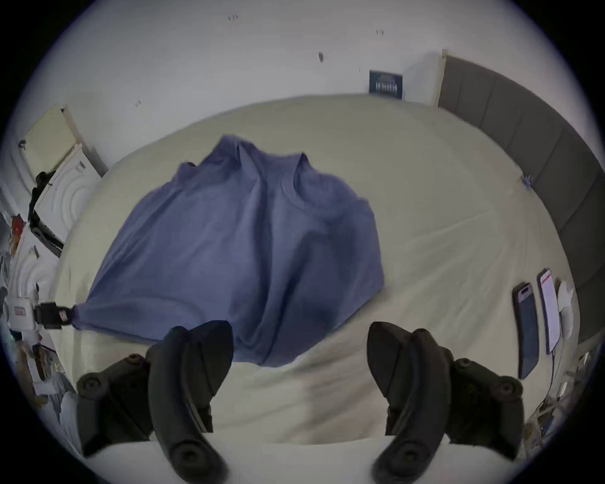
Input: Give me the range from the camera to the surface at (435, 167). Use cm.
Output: 26.2 centimeters.
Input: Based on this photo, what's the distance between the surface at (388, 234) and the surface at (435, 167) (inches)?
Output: 8.2 inches.
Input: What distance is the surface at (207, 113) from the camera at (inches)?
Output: 25.9 inches.
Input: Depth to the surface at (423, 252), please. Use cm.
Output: 18.5 centimeters.
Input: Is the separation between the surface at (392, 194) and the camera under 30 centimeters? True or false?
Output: True.
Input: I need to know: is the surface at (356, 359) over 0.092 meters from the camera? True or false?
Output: True.
